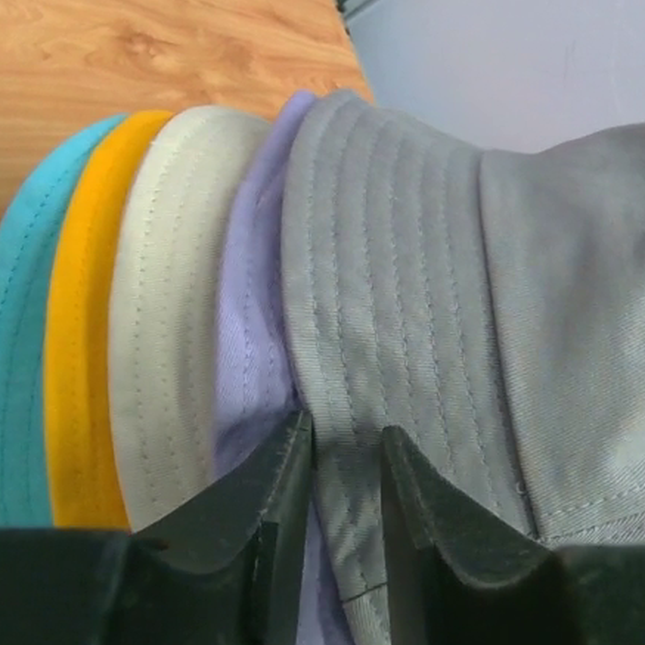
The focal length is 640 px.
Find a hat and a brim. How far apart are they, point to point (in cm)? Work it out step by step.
Hat: pixel (613, 307), depth ≈ 14.3 cm
Brim: pixel (383, 248), depth ≈ 15.2 cm
Offset in the image plane ≈ 5.3 cm
Depth offset = 15.2 - 14.3 = 0.9 cm
Total distance = √(offset in the image plane² + depth offset²) = √(5.3² + 0.9²) = 5.4 cm
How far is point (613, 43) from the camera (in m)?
0.691
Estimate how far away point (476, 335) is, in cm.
14.6
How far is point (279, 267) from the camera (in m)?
0.147
